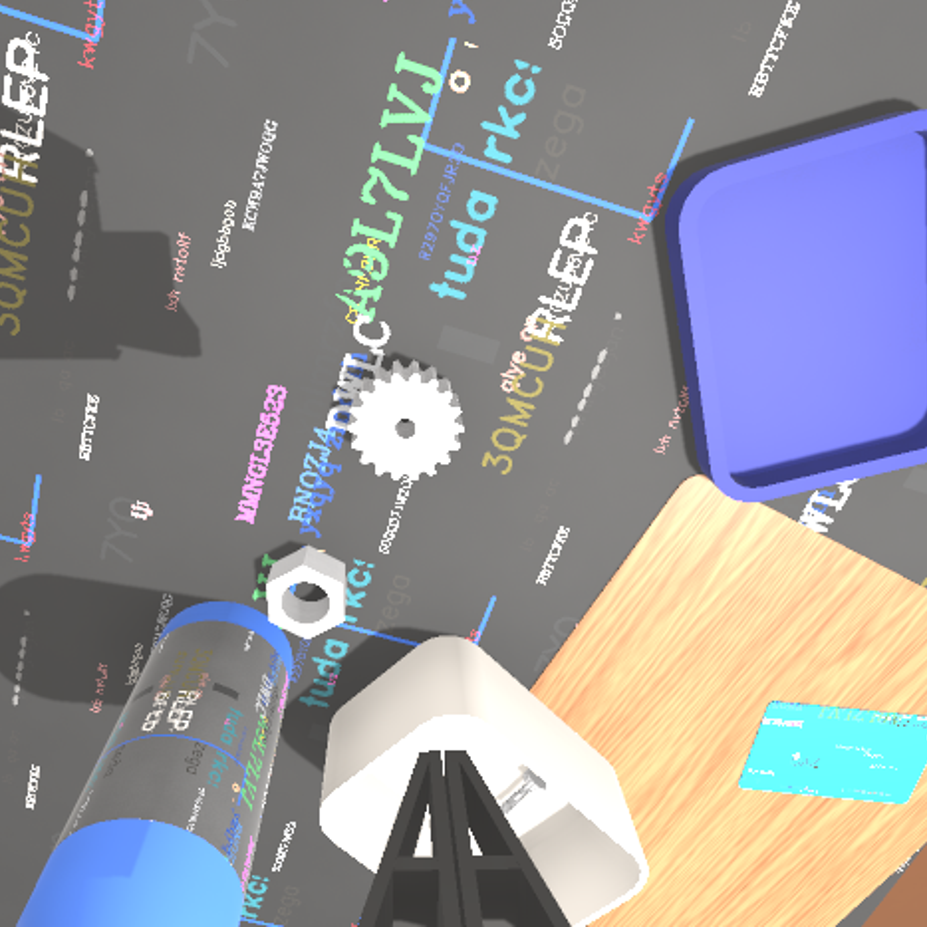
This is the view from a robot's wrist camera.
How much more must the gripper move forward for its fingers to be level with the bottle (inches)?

3.3 inches

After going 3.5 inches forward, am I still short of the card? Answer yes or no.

yes

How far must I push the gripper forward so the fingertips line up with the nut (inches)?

7.0 inches

